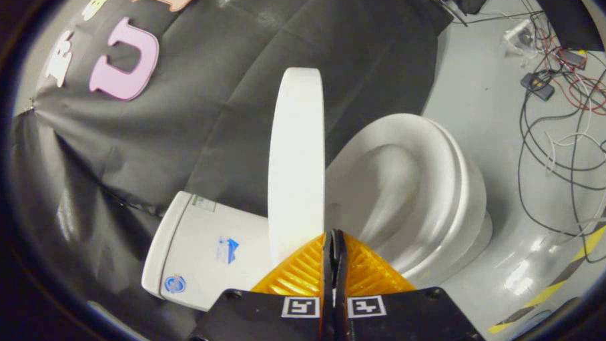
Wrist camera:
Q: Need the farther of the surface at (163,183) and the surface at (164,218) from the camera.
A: The surface at (163,183).
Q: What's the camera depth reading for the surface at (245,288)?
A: Roughly 14.6 inches.
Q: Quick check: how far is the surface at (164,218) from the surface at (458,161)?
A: Roughly 21.6 inches.
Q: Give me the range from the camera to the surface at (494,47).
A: Roughly 18.1 inches.
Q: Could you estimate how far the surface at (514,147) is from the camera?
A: Roughly 14.8 inches.
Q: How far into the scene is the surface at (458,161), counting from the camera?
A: Roughly 8.0 inches.
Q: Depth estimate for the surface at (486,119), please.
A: Roughly 19.2 inches.
